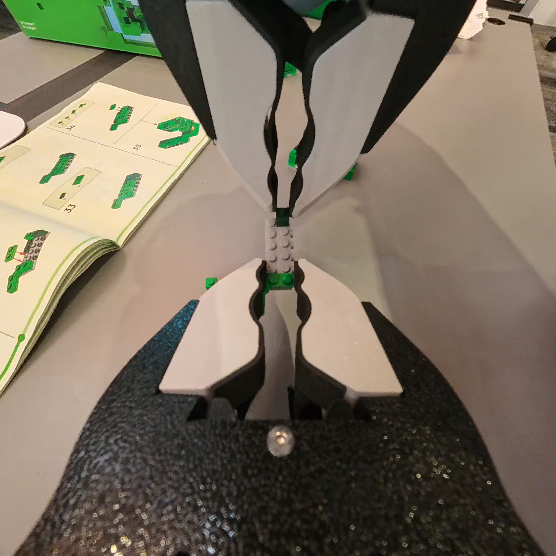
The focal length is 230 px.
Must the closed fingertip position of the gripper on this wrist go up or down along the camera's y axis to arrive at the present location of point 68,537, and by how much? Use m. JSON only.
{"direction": "down", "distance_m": 0.051}

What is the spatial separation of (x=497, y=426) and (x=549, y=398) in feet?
0.15

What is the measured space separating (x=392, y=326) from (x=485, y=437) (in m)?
0.13

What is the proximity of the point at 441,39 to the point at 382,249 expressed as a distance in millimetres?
151

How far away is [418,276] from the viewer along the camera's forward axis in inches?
7.64

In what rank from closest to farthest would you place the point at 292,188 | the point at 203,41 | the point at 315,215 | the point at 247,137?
the point at 203,41 → the point at 247,137 → the point at 292,188 → the point at 315,215

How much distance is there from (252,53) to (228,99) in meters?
0.02

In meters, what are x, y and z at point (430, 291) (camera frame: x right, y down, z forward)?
(0.123, 0.011, 0.188)

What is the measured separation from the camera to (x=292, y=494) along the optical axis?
42 mm

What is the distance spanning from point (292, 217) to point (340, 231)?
0.275 feet

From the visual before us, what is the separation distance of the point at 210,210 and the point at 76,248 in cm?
10.4

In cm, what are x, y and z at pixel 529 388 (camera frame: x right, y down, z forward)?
(17.0, 7.5, 15.8)

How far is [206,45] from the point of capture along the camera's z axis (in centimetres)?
7.4

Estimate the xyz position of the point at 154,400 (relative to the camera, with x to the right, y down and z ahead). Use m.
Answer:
(-0.032, 0.032, 0.060)

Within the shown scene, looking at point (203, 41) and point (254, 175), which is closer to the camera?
point (203, 41)

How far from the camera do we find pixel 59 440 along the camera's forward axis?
13.4 cm

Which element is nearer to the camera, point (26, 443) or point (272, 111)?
point (272, 111)

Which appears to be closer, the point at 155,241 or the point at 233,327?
the point at 233,327

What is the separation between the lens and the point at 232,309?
0.297 feet

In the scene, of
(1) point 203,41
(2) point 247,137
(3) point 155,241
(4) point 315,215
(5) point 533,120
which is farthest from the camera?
(5) point 533,120

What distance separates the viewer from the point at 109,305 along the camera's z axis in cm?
17.1

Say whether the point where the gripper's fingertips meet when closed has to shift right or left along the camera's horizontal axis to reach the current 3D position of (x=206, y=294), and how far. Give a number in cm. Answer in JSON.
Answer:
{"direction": "left", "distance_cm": 3.1}

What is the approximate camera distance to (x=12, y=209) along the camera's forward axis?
0.597ft

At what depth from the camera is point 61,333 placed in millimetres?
160

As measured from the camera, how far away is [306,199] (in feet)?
0.41

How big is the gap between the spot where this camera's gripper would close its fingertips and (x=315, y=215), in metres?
0.10

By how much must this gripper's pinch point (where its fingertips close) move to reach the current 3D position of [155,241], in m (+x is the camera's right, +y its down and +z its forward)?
(-0.105, -0.022, 0.054)
